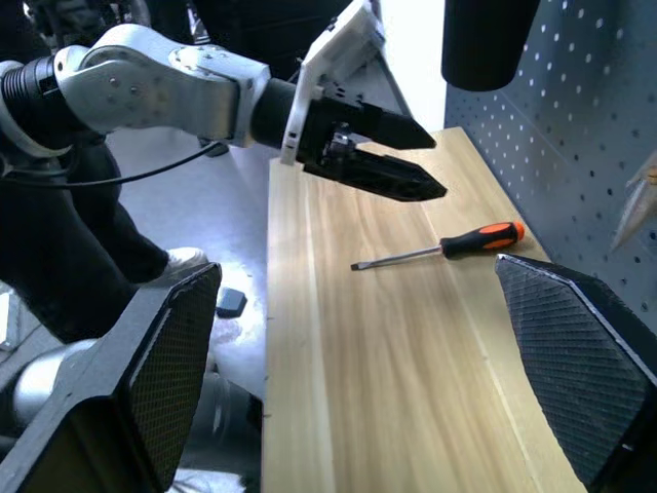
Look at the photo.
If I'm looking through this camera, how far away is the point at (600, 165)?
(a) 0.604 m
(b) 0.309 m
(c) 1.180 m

(b) 0.309 m

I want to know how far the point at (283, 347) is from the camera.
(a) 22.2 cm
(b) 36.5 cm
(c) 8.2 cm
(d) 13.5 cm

(b) 36.5 cm

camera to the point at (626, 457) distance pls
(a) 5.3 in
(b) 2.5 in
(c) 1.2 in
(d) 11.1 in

(b) 2.5 in

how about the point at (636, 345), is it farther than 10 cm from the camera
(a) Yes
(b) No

(b) No

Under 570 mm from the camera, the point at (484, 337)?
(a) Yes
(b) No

(a) Yes

